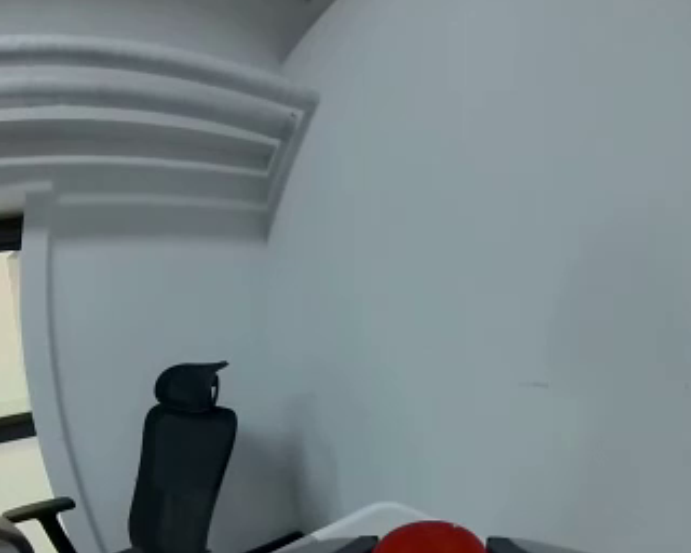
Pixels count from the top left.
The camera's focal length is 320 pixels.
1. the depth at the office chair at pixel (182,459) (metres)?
0.942 metres
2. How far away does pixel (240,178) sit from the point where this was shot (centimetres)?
163.0 centimetres
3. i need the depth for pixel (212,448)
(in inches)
35.0 inches
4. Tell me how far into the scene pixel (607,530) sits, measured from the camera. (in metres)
0.324 metres
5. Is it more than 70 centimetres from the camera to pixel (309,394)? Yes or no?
yes
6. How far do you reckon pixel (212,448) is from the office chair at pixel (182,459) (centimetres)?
16.2 centimetres
